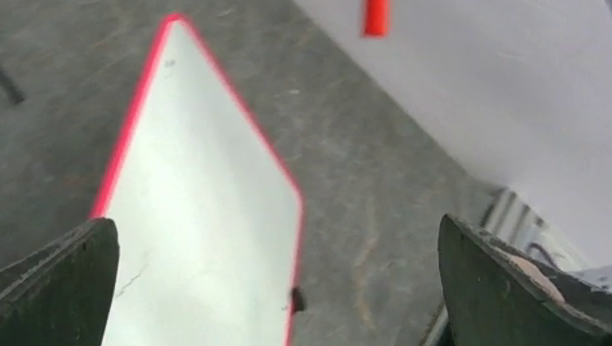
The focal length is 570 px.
Question: I want the one farther from the camera, the spot at pixel [13, 114] or the spot at pixel [584, 178].
Answer: the spot at pixel [584, 178]

Question: farther from camera: the spot at pixel [99, 81] or the spot at pixel [513, 297]?
Answer: the spot at pixel [99, 81]

Question: From the camera's point of view, is the spot at pixel [603, 120] more than 2 m away? True or false?
Answer: false

Question: How far off is the spot at pixel [243, 196] from whoever took this picture? A rough figure will do.
Answer: about 0.53 m

Question: Tell me if the spot at pixel [60, 33] is beyond 0.5 m from the camera. True or false?
Answer: true

Question: From the spot at pixel [99, 81], how far is the spot at pixel [243, 196]? A rough figure will do.
Answer: about 0.24 m

